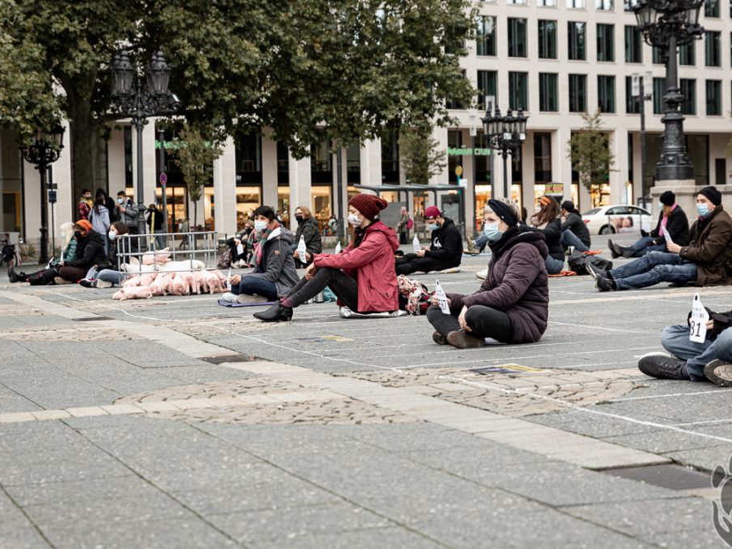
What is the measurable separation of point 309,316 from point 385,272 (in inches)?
53.4

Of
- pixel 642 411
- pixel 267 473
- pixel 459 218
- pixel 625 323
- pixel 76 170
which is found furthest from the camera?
pixel 459 218

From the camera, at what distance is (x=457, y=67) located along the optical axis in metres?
39.1

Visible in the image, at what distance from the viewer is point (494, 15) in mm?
76709

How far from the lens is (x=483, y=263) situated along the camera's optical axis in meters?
28.7

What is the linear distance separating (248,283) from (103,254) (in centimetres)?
766

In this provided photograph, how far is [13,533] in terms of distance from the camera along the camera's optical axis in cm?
459

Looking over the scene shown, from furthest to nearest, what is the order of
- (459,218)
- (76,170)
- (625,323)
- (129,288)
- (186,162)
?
(186,162) → (459,218) → (76,170) → (129,288) → (625,323)

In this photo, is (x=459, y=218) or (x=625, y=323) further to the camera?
(x=459, y=218)

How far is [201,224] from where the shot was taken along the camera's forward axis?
69988 millimetres

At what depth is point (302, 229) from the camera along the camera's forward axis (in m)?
23.3

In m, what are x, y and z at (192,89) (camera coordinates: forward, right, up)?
(33.21, -4.69, 4.99)

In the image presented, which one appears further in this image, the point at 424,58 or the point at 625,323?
the point at 424,58

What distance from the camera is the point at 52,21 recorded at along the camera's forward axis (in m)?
31.6

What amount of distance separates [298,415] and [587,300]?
9674mm

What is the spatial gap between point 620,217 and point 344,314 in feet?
147

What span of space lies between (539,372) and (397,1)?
102 ft

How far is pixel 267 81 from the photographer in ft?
116

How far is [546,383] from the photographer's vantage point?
833cm

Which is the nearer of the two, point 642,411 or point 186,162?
point 642,411

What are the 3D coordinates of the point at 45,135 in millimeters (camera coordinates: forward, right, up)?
(36989, -9618, 4180)

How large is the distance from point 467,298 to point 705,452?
5028mm

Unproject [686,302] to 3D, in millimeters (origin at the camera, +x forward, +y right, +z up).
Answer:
(15089, 3944, -340)
